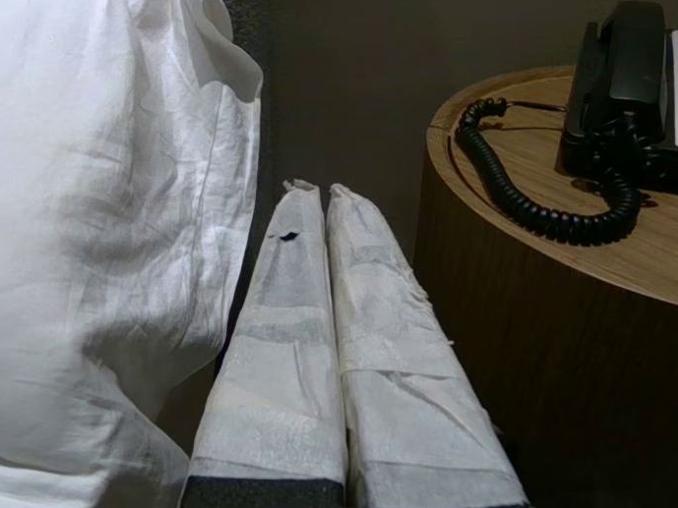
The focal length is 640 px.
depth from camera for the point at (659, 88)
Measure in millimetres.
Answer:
453 millimetres
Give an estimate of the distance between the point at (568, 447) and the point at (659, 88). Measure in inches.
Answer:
9.8 inches
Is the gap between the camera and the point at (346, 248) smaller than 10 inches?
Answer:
yes
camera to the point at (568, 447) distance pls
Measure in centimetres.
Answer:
43.4 centimetres
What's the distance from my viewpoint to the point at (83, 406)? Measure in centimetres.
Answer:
26.8 centimetres
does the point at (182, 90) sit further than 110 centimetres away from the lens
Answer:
no
